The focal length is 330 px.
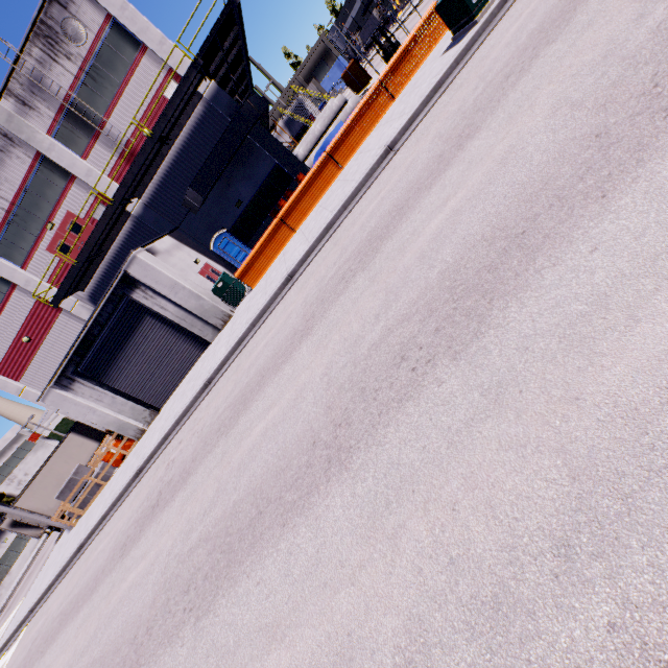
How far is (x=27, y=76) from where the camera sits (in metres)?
17.0

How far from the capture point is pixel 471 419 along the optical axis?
2.94 metres

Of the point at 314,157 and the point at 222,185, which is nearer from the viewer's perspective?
the point at 222,185

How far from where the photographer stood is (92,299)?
22.2 metres

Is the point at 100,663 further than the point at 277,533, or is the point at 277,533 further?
the point at 100,663

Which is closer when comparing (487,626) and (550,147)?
(487,626)

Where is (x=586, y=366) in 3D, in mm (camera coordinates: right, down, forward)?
(1829, 239, 2424)

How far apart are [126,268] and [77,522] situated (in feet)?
52.6

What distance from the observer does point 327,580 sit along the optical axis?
126 inches

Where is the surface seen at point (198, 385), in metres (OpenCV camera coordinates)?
(-5.24, 2.00, 12.94)

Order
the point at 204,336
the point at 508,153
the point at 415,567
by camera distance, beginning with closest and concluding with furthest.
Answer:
the point at 415,567 → the point at 508,153 → the point at 204,336

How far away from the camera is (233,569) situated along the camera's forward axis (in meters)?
4.57

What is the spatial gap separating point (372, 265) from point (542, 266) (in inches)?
145

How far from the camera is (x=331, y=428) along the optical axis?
4.59 metres

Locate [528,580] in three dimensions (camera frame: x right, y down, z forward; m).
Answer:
(1.17, 1.49, 2.01)

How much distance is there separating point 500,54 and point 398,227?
4875 mm

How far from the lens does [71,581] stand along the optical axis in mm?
12828

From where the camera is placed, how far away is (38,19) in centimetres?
1644

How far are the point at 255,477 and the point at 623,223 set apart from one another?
18.8 feet

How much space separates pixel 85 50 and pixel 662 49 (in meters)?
24.2

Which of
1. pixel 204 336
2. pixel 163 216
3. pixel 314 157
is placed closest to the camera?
pixel 204 336

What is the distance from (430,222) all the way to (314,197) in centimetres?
1006

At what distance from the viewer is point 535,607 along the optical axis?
192 cm
